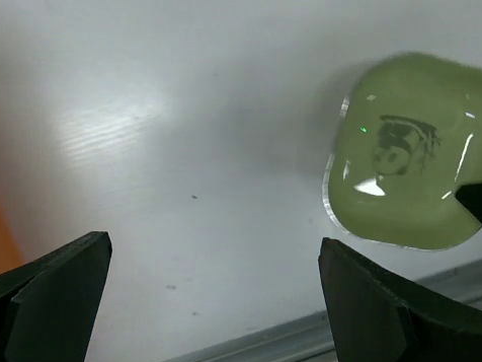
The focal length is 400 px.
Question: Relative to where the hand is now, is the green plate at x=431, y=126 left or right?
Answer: right

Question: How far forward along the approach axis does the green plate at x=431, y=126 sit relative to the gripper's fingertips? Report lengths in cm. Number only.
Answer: 16.8

